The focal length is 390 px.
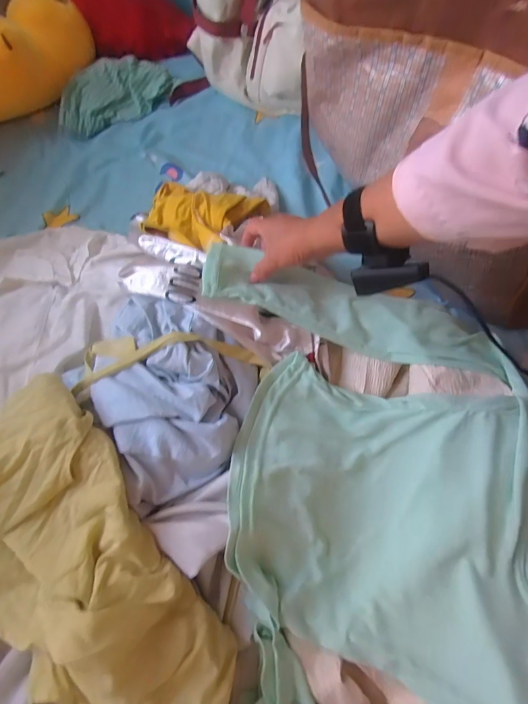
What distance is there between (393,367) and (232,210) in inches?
12.62

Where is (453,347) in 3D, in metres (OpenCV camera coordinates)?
(0.236, -0.006, 0.483)

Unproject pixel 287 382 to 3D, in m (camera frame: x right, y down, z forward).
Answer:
(0.029, 0.036, 0.474)

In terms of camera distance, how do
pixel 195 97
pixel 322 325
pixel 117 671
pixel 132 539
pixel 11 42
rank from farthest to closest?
pixel 195 97
pixel 11 42
pixel 322 325
pixel 132 539
pixel 117 671

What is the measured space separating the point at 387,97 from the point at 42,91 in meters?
0.688

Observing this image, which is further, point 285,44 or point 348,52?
point 285,44

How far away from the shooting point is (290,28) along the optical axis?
64.9 cm

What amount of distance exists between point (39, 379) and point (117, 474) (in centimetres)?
13.8

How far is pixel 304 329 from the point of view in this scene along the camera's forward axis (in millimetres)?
485

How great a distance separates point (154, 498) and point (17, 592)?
0.508 ft

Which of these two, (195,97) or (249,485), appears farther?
(195,97)

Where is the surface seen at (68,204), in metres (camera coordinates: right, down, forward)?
(-0.353, -0.268, 0.698)

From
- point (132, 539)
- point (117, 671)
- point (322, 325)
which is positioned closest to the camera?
point (117, 671)

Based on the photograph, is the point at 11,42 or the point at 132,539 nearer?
the point at 132,539

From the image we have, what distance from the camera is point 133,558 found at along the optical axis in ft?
1.263

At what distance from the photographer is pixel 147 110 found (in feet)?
2.525

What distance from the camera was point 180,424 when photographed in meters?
0.428

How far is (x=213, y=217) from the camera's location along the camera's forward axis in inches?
21.06

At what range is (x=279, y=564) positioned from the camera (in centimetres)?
42.3

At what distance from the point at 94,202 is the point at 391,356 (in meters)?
0.581

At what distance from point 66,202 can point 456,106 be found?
0.636m

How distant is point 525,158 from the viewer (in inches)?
8.99

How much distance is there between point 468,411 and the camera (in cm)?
43.4
